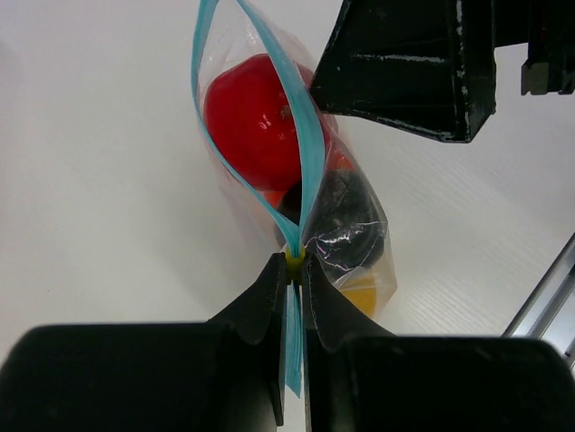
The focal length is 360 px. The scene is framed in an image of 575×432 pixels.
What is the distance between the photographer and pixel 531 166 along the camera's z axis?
0.32 meters

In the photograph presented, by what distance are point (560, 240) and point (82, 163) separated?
0.43 meters

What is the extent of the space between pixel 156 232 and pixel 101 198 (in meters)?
0.06

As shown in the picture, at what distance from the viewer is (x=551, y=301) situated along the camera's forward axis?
28.5cm

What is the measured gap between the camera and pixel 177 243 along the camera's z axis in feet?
0.97

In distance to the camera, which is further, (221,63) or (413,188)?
(221,63)

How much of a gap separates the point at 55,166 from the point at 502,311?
0.40m

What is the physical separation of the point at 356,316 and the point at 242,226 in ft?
0.74

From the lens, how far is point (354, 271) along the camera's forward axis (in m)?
0.19

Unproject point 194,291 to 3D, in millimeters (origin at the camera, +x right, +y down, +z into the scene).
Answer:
(-75, 61, 285)

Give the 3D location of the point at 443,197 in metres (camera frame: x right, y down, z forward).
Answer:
(0.138, -0.016, 0.311)

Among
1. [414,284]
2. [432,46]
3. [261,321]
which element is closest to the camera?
[261,321]

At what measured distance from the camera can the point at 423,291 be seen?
0.941 ft

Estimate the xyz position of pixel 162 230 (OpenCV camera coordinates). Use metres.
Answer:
(-0.105, 0.012, 0.300)

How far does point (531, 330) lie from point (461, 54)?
27.4 cm

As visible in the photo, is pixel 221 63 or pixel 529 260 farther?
pixel 221 63

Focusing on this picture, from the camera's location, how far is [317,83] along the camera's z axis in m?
0.15

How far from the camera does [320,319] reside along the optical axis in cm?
8.0

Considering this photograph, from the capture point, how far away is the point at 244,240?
0.977 ft

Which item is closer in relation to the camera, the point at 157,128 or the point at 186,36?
the point at 157,128

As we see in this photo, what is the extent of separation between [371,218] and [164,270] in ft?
0.59

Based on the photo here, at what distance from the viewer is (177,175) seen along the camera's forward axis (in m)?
0.31

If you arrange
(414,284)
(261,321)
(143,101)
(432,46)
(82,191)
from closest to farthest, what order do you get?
(261,321) → (432,46) → (414,284) → (82,191) → (143,101)
